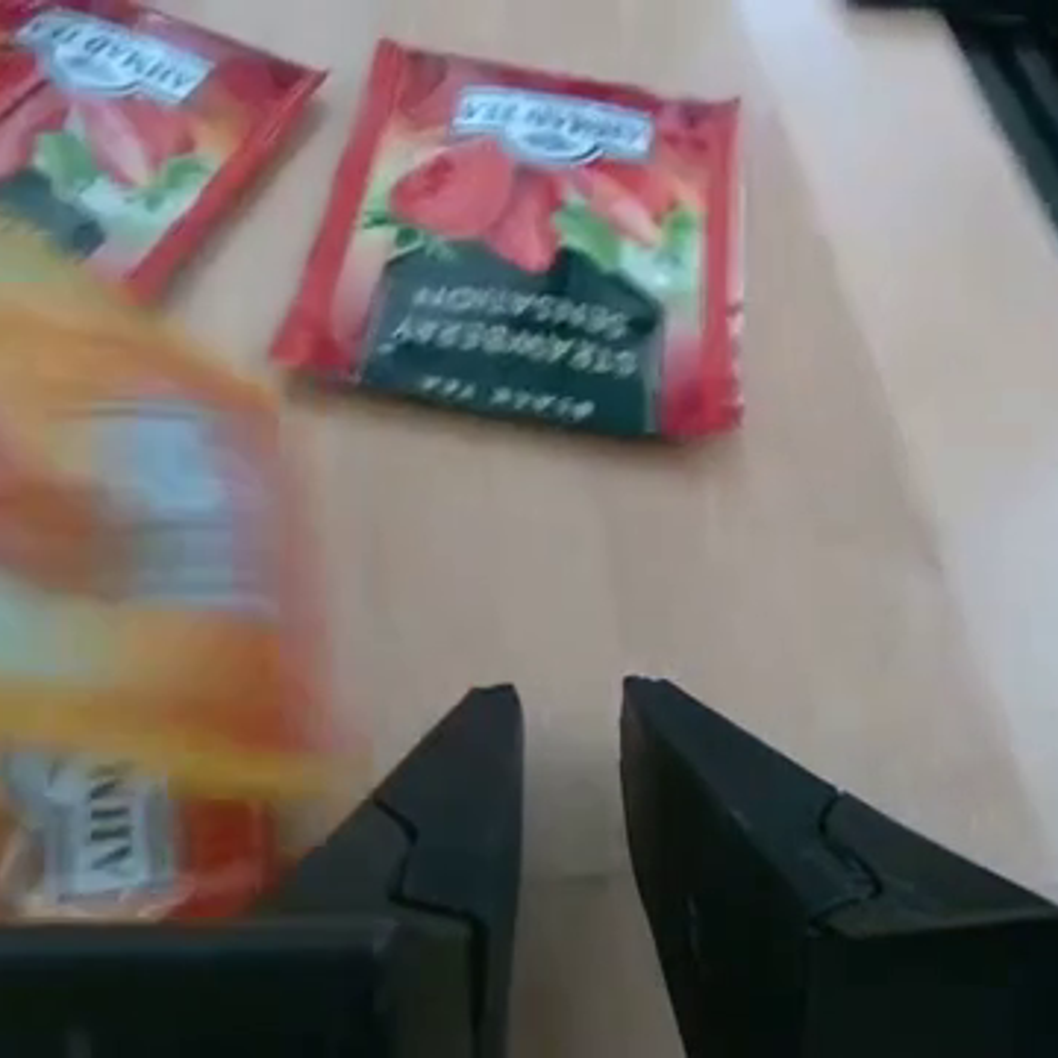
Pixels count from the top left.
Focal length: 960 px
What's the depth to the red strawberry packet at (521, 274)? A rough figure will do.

about 14 cm

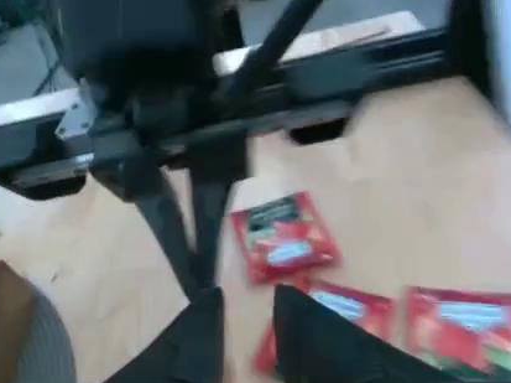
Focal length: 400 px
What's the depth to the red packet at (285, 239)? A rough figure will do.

about 30 cm

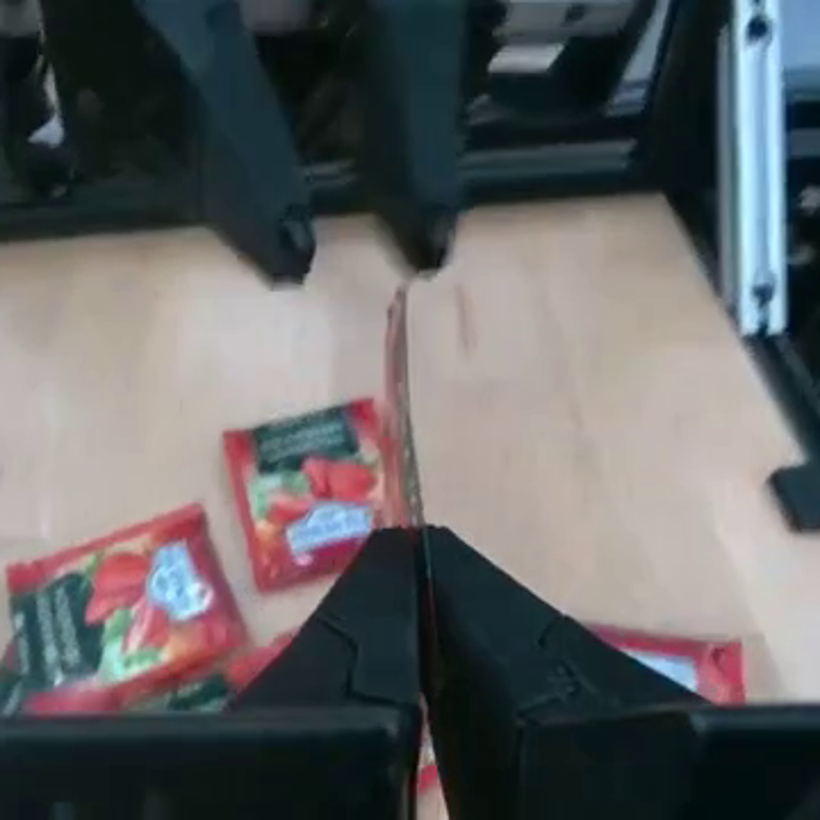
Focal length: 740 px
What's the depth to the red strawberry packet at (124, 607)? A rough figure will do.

about 26 cm

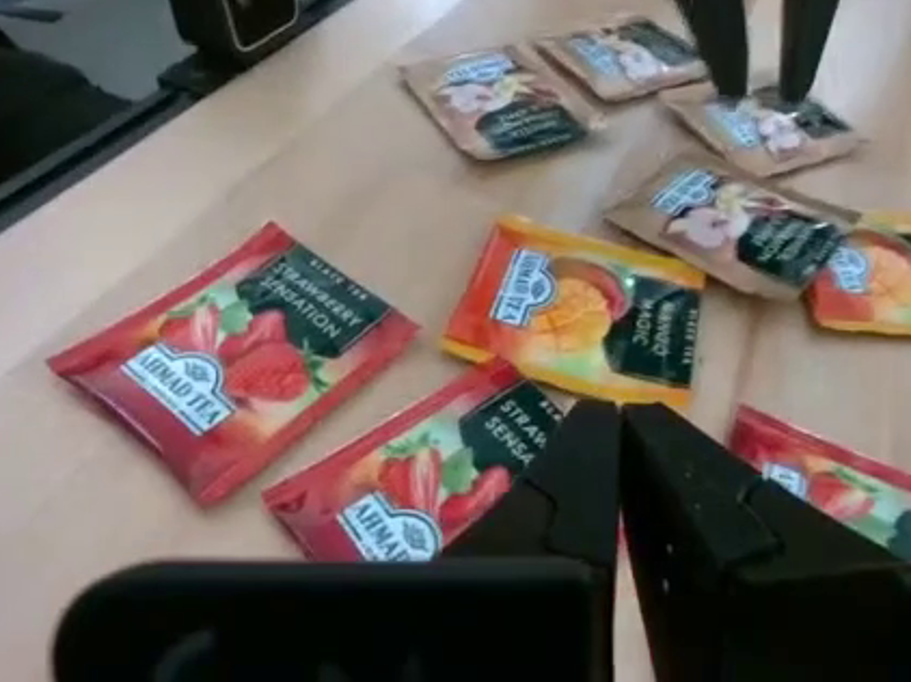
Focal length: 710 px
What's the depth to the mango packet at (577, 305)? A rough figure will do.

about 23 cm

